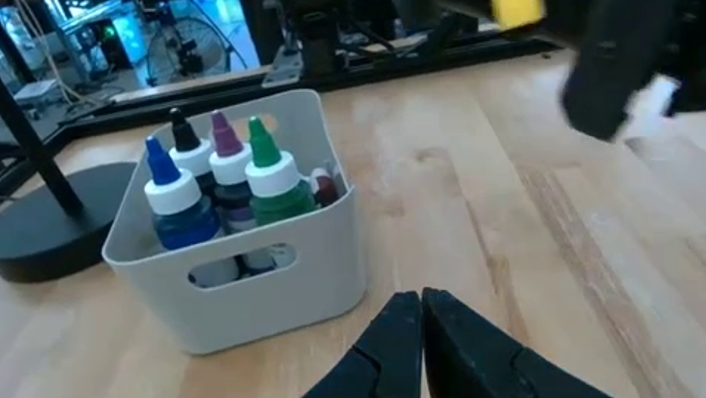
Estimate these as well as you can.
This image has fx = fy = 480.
Seen from the camera, point (530, 98) lies at a depth of 0.50 m.
Seen from the camera, point (607, 99) lies at a depth of 0.14 m.
Seen from the camera, point (180, 212) lies at a depth of 0.26 m.
Seen from the camera, point (195, 170) lies at a depth of 0.29 m.
Seen from the camera, point (591, 80) lies at a depth of 0.14 m.
Seen from the camera, point (572, 107) lies at a depth of 0.15 m.
The camera is separated from point (392, 372) by 0.07 m.
The distance from point (572, 107) to point (392, 372) is 0.11 m.
